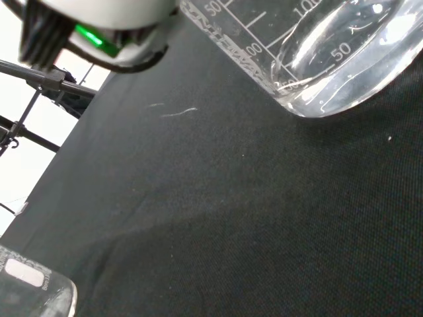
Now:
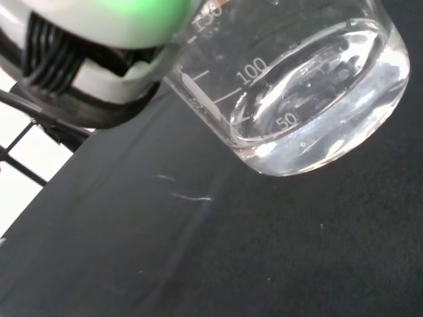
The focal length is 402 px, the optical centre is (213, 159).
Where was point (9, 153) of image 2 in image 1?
[24, 126]
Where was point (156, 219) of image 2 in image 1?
[148, 142]
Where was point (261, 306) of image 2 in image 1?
[236, 182]
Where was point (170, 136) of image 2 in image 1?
[162, 68]
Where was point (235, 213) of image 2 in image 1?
[216, 112]
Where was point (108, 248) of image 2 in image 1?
[108, 180]
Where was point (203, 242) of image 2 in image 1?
[187, 147]
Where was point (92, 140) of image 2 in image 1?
[98, 96]
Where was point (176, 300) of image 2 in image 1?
[162, 203]
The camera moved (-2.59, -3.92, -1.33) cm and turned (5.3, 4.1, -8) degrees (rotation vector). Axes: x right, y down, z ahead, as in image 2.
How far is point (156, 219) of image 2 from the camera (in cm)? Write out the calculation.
In image 1: (148, 142)
Lens distortion: small
Without the rotation = (148, 142) rotated by (-5.3, -4.1, 8) degrees = (119, 168)
Parallax in y = 168 - 219 = -51 px
Pixels from centre = 168 - 159 = 9 px
Depth = (focal length * move down - pixels from centre * move ahead) / parallax = (402 * (-3.92) - 9 * (-1.33)) / (-51) = (-1575.84 - (-11.97)) / (-51) = -1563.87 / (-51) = 30.7 cm
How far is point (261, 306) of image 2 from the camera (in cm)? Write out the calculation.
In image 1: (236, 182)
Lens distortion: small
Without the rotation = (236, 182) rotated by (-5.3, -4.1, 8) degrees = (201, 220)
Parallax in y = 220 - 306 = -86 px
Pixels from centre = 220 - 159 = 61 px
Depth = (focal length * move down - pixels from centre * move ahead) / parallax = (402 * (-3.92) - 61 * (-1.33)) / (-86) = (-1575.84 - (-81.13)) / (-86) = -1494.71 / (-86) = 17.4 cm
